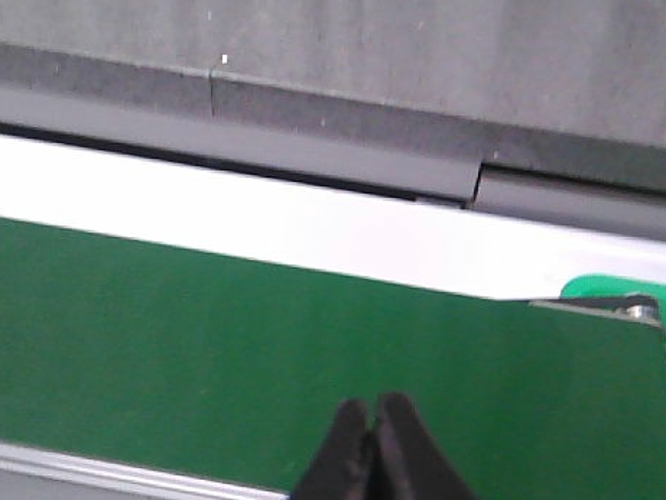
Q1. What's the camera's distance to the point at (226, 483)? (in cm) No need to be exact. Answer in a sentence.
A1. Relative to the camera, the point at (226, 483) sits at a depth of 31cm.

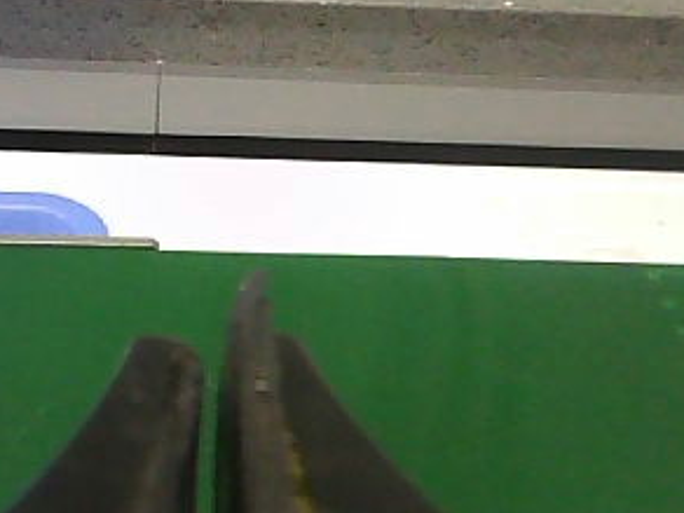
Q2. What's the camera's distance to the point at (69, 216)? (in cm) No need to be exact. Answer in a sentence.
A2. Relative to the camera, the point at (69, 216) sits at a depth of 50cm.

